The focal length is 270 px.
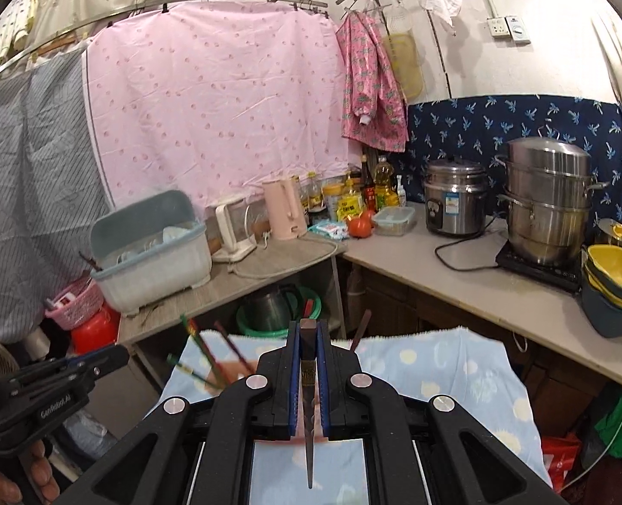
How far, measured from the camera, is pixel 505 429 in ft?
0.851

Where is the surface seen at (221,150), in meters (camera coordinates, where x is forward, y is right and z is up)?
(0.974, -0.358, 0.412)

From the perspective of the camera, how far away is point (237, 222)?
962 mm

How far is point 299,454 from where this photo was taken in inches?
13.07

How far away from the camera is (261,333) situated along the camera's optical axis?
3.055 ft

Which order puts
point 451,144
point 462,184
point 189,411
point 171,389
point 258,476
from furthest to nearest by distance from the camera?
point 451,144, point 462,184, point 171,389, point 258,476, point 189,411

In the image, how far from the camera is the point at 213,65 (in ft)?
2.749

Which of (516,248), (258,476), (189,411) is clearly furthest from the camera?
(516,248)

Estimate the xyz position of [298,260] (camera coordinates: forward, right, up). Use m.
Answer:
(0.880, -0.041, -0.026)

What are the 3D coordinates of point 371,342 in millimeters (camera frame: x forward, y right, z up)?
(535, 128, -191)

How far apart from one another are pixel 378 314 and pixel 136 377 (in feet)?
3.214

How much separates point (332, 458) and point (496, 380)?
31.0 centimetres

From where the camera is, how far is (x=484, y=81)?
2.603 feet

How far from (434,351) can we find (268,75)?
3.931ft

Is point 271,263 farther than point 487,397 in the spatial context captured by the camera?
Yes

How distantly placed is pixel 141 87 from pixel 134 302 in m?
0.781

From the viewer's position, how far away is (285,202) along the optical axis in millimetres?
1009

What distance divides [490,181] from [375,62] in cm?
75.5

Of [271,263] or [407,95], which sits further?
[407,95]

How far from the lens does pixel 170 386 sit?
0.491 metres

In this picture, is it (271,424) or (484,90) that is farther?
(484,90)

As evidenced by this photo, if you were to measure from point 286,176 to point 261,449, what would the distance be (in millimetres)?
914

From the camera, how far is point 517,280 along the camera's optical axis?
22.66 inches
